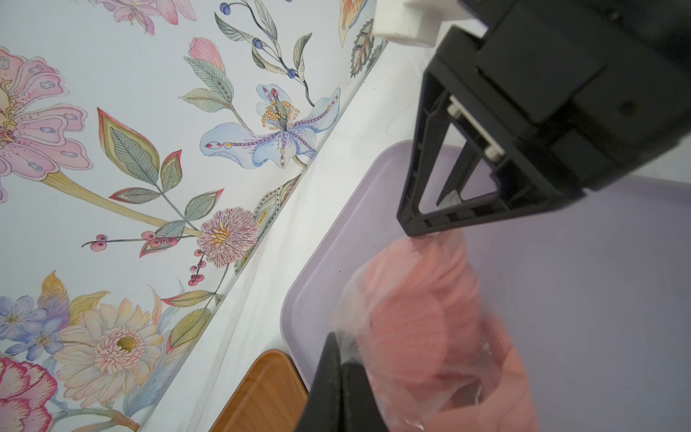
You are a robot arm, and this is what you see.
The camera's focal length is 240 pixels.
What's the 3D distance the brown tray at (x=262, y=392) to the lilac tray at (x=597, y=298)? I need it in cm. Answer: 25.6
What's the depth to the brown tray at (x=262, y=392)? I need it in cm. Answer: 22.4
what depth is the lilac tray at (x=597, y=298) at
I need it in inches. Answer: 4.8
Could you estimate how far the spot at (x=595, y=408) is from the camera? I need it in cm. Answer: 10.8
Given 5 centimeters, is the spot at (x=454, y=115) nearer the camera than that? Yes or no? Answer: No
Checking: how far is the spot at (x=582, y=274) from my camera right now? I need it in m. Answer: 0.131
